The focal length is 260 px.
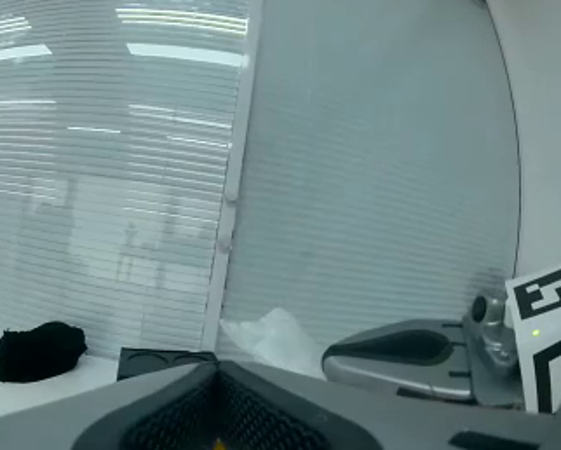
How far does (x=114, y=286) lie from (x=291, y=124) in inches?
22.91

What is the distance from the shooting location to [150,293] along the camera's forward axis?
530 mm

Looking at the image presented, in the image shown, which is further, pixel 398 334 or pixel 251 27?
pixel 251 27

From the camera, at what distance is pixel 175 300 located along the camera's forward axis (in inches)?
21.46

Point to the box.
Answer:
(166, 363)

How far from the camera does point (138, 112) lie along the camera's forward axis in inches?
21.22

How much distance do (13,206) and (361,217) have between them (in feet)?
2.931

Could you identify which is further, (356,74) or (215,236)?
(356,74)

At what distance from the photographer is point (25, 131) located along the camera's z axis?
17.67 inches

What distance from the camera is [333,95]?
2.258ft

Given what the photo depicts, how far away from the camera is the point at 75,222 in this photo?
1.595 feet

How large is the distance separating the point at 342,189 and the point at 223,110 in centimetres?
34.8

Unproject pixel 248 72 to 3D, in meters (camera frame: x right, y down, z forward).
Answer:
(-0.066, -0.387, 0.619)

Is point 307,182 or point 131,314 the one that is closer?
point 131,314

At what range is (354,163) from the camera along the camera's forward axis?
27.25 inches

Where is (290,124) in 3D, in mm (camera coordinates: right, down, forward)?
(30, -248, 647)

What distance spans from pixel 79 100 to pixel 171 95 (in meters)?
0.241

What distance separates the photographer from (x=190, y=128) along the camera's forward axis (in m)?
0.573
